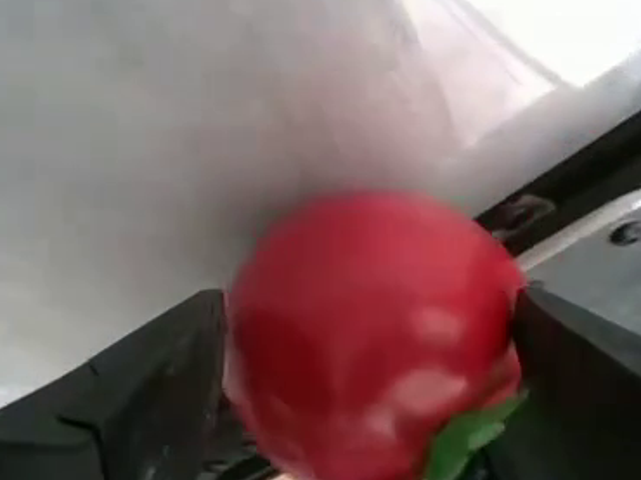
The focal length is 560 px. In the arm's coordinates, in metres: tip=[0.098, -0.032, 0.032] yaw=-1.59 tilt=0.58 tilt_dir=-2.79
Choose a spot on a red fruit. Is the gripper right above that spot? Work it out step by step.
Red fruit: at (373, 340)
Spot straight below the gripper: (324, 164)
Gap right in the picture ≈ -0.003 m
Gap up in the picture ≈ 0.007 m (measured parallel to the ground, though from here the point appears below the landing spot)
Picture right, in the arm's axes = (cos(yaw), sin(yaw)) = (cos(-1.59), sin(-1.59)) = (-0.019, -1.000)
Picture up, in the arm's axes = (-sin(yaw), cos(yaw)) = (1.000, -0.019)
Move = gap right × picture right + gap up × picture up = -0.003 × (-0.019, -1.000) + 0.007 × (1.000, -0.019) = (0.007, 0.003) m
New position = tip + move = (0.098, -0.032) + (0.007, 0.003) = (0.105, -0.029) m
Length of the move = √(0.007² + 0.003²) = 0.008 m
Lined up (within 0.02 m)? 0.008 < 0.02, so yes
